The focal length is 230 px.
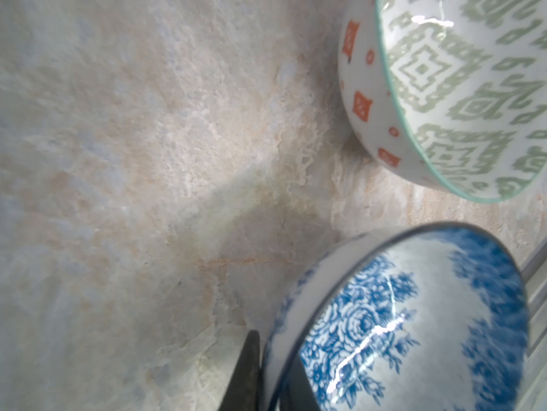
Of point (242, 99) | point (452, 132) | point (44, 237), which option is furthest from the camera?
point (452, 132)

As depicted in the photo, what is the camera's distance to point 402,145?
0.262 ft

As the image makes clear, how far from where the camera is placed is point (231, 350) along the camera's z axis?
113mm

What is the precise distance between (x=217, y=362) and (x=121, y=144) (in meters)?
0.103

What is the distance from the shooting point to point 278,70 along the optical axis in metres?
0.118

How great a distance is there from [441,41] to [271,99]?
0.105 m

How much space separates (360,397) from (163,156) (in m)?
0.149

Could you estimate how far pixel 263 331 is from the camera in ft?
0.392

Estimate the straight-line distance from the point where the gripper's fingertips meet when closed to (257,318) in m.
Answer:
0.026

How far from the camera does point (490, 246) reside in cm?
8.4

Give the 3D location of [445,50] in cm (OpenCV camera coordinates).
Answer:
(9.9, -8.3, 13.6)

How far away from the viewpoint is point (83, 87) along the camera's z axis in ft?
0.293

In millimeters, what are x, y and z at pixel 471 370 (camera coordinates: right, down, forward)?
(94, 73, 108)

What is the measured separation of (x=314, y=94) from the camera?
0.126 meters

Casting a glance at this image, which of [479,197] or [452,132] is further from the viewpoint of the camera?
[452,132]

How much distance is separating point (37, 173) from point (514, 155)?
0.674 ft

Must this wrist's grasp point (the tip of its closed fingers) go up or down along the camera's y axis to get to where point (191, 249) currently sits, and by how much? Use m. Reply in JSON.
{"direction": "up", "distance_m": 0.034}

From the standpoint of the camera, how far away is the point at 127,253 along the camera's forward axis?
0.096m

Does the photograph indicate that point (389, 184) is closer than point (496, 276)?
No

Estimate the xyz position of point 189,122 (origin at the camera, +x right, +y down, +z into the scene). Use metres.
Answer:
(-0.038, -0.035, 0.104)

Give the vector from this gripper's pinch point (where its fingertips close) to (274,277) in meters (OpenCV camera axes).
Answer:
(0.003, -0.017, 0.028)

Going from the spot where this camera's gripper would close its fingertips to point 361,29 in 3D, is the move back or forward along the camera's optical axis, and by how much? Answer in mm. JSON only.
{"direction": "back", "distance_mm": 17}

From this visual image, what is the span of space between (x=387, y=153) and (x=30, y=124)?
0.444ft

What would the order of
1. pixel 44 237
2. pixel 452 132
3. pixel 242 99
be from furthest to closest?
pixel 452 132
pixel 242 99
pixel 44 237

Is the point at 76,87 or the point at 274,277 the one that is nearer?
the point at 76,87

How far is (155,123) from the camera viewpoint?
9.9 centimetres
